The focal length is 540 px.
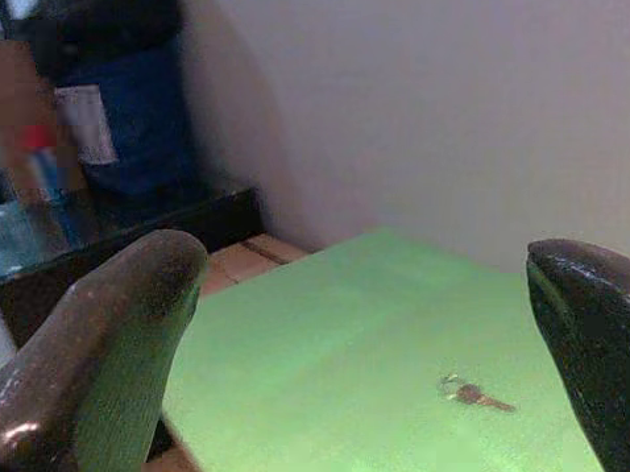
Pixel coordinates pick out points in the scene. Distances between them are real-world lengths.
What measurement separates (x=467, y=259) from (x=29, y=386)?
0.70 meters

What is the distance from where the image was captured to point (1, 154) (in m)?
1.16

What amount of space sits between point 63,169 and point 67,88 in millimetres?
195

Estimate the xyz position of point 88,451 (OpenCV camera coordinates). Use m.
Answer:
(-0.027, 0.026, 0.064)

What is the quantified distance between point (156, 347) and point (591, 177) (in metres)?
0.56

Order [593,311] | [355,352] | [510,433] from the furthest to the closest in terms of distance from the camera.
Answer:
[355,352], [510,433], [593,311]

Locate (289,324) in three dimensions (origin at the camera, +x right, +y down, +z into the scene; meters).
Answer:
(-0.030, 0.105, 0.638)

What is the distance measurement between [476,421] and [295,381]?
0.18 meters

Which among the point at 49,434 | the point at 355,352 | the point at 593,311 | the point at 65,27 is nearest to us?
the point at 49,434

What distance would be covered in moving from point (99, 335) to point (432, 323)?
563mm

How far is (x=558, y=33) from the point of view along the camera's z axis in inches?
20.47

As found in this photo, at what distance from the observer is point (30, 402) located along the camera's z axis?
60mm

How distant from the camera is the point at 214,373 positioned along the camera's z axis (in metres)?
0.57

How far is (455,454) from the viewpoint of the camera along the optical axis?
438 millimetres

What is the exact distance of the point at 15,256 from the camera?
3.126ft

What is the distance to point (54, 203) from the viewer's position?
3.946 feet

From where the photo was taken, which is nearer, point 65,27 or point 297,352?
point 297,352

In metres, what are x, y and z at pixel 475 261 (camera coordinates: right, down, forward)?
(0.214, 0.035, 0.717)

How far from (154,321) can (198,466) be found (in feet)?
1.39

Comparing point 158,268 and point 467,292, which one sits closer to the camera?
point 158,268

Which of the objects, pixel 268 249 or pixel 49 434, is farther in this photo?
pixel 268 249

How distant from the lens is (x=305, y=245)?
1.04 meters

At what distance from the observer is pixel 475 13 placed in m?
0.58
